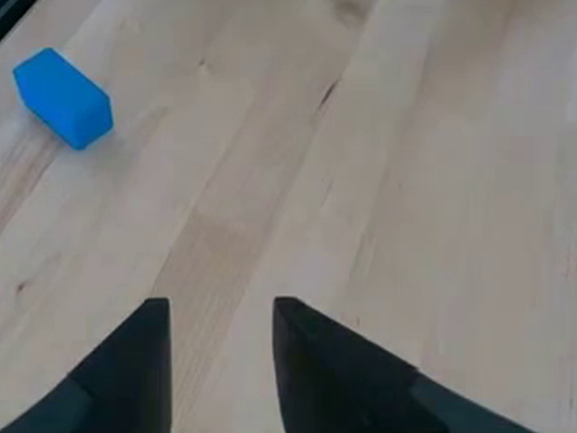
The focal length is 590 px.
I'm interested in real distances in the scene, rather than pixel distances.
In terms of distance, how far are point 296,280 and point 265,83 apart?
6.01 inches

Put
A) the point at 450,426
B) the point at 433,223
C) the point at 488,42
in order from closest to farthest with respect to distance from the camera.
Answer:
the point at 450,426 < the point at 433,223 < the point at 488,42

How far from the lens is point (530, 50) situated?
45.9cm

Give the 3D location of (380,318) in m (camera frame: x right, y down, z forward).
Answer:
(0.046, 0.054, 0.321)

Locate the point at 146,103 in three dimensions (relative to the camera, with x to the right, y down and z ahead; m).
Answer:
(-0.096, -0.077, 0.385)

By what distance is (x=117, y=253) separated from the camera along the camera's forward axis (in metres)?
0.319

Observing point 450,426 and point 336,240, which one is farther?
point 336,240

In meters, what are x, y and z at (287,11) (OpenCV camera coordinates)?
(-0.003, -0.155, 0.454)

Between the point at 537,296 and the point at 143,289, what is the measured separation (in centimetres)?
21.3

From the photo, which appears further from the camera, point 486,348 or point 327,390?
point 486,348

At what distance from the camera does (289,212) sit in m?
0.351

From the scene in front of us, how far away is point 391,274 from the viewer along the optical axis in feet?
1.106

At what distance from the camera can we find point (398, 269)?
1.116ft

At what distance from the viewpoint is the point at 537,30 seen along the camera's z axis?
472mm

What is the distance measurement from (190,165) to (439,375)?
18.2 centimetres

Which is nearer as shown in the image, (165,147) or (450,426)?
(450,426)

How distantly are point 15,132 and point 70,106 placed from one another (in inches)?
2.04

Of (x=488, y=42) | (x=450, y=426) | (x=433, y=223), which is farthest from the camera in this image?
(x=488, y=42)

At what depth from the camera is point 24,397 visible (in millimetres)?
268

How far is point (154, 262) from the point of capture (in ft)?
1.050

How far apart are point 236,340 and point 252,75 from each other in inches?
7.69

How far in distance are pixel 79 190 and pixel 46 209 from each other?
2.3 cm

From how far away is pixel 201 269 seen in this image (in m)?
0.322
